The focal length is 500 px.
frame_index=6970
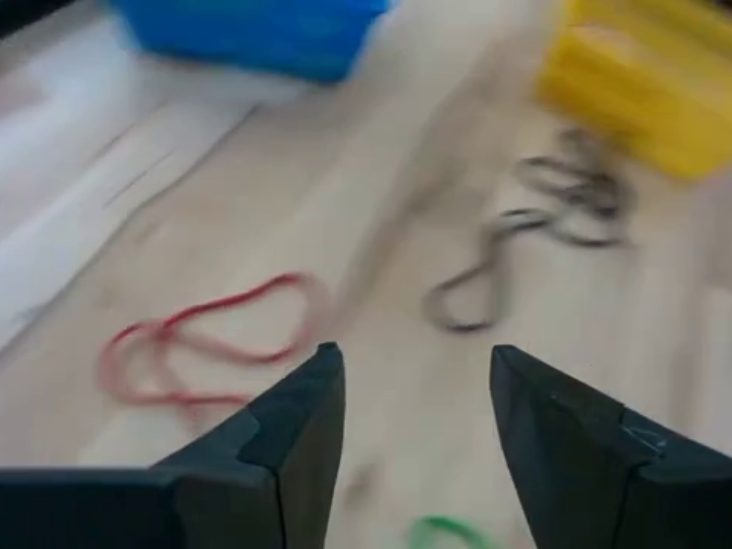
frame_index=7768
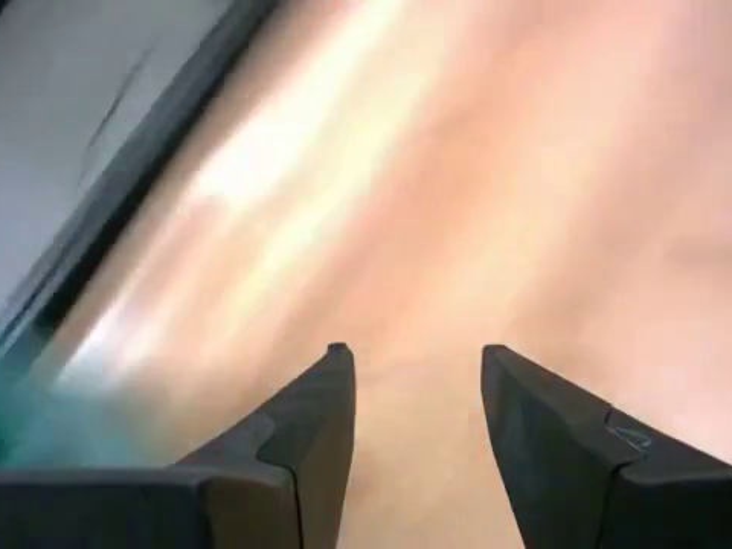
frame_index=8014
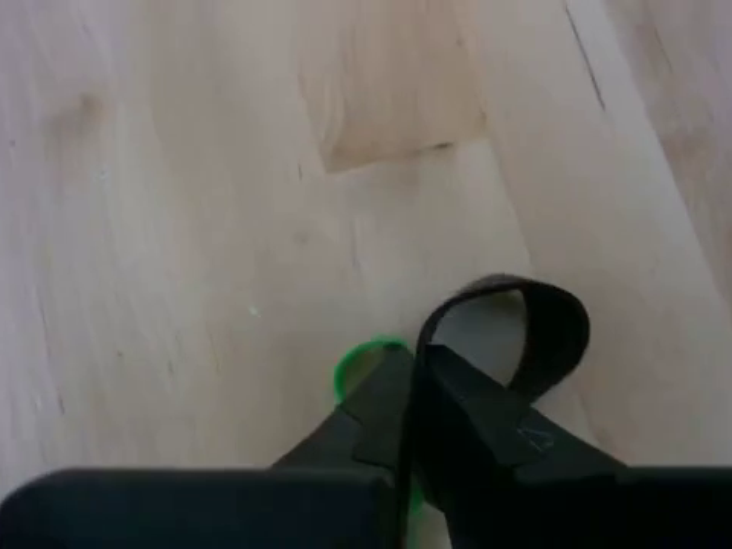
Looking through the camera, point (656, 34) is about 136 mm away.
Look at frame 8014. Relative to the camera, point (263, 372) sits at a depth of 113 mm.
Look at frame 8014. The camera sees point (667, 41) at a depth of 136 mm.
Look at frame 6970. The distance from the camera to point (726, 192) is 327 mm.
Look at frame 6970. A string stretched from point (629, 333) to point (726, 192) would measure 158 mm.
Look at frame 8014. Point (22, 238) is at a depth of 116 mm.
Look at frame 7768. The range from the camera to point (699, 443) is 184 mm.
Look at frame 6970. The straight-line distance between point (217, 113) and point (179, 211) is 68 mm.
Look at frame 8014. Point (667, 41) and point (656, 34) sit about 4 mm from each other.
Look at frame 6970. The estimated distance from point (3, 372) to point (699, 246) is 358 mm.
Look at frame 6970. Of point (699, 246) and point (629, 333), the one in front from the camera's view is point (629, 333).
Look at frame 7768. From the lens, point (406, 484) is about 213 mm away.
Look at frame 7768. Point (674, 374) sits 193 mm from the camera.
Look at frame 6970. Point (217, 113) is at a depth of 268 mm.
